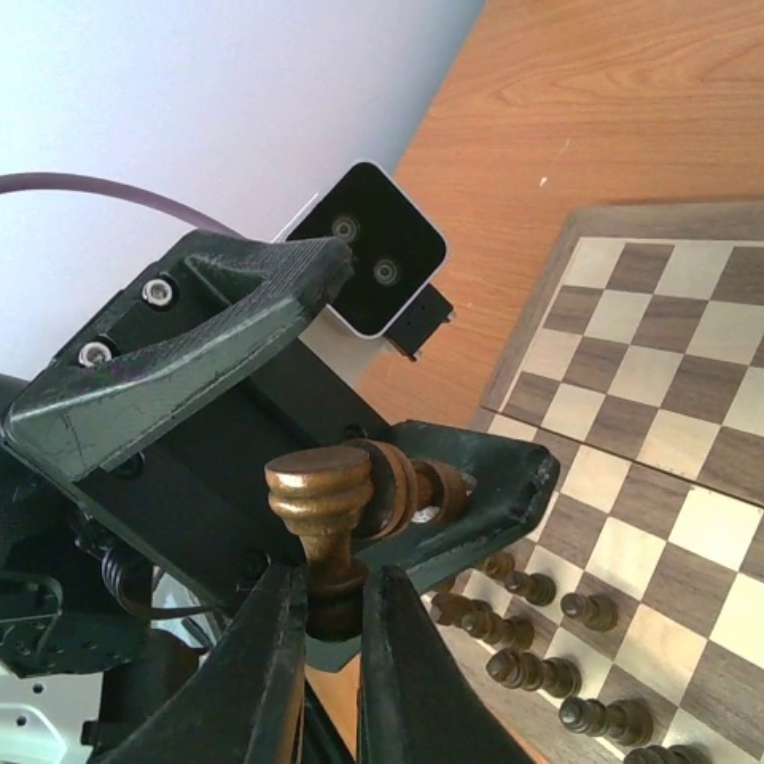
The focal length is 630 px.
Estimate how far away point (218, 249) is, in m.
0.143
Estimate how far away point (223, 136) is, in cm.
63.3
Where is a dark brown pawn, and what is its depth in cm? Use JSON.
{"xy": [594, 611], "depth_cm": 27.9}
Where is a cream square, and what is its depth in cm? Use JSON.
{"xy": [715, 526], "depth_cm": 26.4}
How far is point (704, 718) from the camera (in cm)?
24.1
